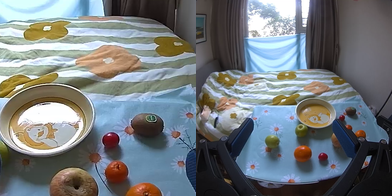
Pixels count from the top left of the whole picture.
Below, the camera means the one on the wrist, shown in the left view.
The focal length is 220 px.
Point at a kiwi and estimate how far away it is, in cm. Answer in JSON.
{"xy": [147, 124], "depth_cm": 41.3}
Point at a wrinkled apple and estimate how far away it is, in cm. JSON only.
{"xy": [74, 190], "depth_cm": 28.0}
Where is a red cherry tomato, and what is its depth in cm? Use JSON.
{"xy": [110, 139], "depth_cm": 39.8}
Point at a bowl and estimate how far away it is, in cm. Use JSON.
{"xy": [46, 119], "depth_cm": 45.9}
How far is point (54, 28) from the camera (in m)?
1.24
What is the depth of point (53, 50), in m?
1.07
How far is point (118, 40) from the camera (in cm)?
115.3
